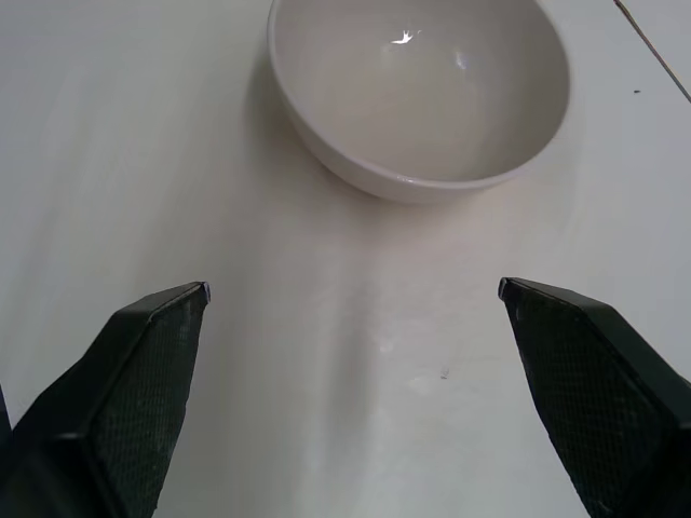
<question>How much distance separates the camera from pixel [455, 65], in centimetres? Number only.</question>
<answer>24.5</answer>
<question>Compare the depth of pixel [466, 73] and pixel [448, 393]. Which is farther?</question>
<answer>pixel [466, 73]</answer>
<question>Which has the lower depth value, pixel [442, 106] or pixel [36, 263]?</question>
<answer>pixel [36, 263]</answer>
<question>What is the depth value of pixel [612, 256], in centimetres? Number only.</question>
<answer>23.3</answer>
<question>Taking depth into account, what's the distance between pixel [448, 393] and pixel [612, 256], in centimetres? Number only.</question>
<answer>12.3</answer>
